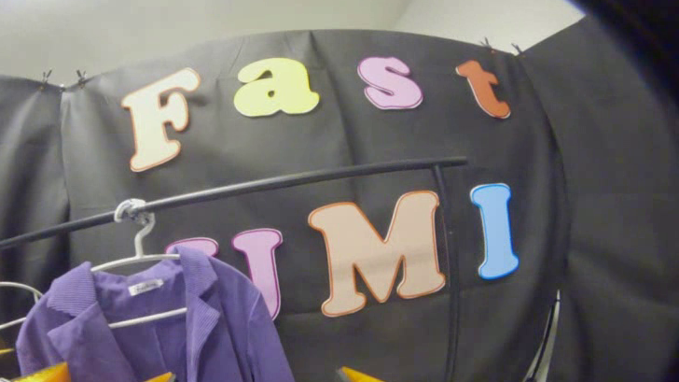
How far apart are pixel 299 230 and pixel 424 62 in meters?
0.771

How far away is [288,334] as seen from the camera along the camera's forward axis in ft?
2.144

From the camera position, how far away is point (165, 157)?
2.361 feet

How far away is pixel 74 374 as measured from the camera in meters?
0.160

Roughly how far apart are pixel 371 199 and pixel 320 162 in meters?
0.164

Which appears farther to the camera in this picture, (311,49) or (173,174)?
(311,49)

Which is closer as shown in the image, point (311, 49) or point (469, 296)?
point (469, 296)

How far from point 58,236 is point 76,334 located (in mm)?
555

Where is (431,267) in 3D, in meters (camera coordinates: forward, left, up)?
(0.730, -0.248, -0.207)

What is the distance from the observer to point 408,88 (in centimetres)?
86.9

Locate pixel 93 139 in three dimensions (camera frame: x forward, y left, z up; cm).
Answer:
(67.4, 71.4, 23.1)

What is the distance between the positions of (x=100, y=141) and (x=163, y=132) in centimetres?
21.7

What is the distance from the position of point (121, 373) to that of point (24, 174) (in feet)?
2.404

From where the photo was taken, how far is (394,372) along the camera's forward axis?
661mm

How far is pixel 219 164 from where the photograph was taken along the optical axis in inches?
28.88

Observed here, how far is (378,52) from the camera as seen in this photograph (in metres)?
0.898

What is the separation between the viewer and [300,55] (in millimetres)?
861

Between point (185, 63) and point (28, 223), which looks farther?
point (185, 63)

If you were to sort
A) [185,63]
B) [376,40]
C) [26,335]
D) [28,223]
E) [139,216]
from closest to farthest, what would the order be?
[26,335] < [139,216] < [28,223] < [185,63] < [376,40]

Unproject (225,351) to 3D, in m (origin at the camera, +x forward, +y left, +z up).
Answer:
(0.357, 0.160, -0.269)

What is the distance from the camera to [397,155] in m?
0.802

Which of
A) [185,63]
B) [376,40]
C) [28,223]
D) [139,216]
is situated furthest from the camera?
[376,40]

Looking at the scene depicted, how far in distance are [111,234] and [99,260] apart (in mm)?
89
